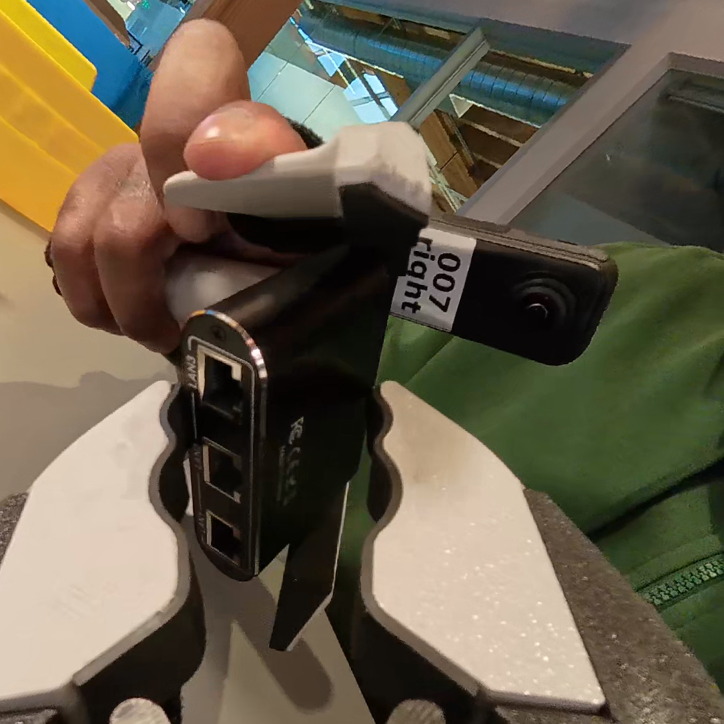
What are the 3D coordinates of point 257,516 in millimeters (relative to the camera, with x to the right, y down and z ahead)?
(-25, 37, 118)

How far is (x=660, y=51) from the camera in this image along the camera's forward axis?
7.859ft

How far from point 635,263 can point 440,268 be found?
20.3 cm

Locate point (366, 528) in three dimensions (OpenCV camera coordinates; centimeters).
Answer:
(0.1, 10.0, 30.7)

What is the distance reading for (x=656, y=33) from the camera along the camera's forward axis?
245.2 centimetres

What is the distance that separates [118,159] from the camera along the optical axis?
0.181m

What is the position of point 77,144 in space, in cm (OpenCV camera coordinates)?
(-20.2, -15.0, 37.6)

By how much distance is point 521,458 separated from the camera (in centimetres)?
30.7

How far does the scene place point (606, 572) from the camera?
0.262 ft

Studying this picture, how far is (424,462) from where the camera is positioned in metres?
0.099

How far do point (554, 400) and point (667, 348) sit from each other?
66 millimetres

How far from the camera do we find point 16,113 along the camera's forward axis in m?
0.348

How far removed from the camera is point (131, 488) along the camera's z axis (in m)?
0.085

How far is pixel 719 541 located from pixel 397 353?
8.87 inches

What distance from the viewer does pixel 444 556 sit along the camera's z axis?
79mm
